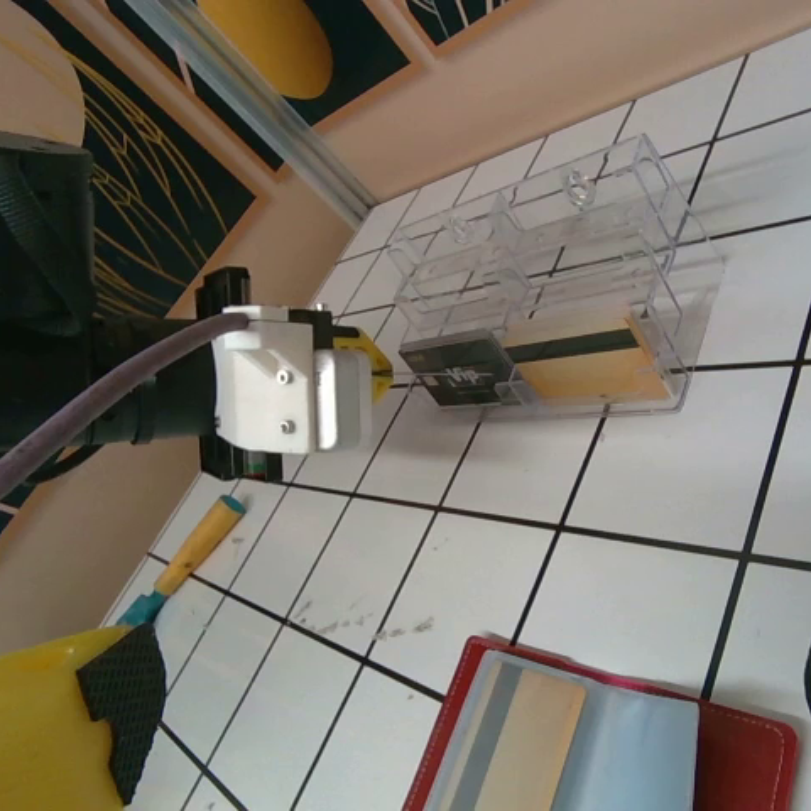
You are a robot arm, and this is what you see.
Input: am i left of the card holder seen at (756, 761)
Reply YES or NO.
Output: YES
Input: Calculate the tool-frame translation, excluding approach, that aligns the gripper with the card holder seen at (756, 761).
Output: The sideways and vertical offset from the gripper's axis to the card holder seen at (756, 761) is 0.10 m right and 0.14 m down.
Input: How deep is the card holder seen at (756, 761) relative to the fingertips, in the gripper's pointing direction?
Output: The fingertips would come level with the card holder seen at (756, 761) after a forward move of 0.08 m.
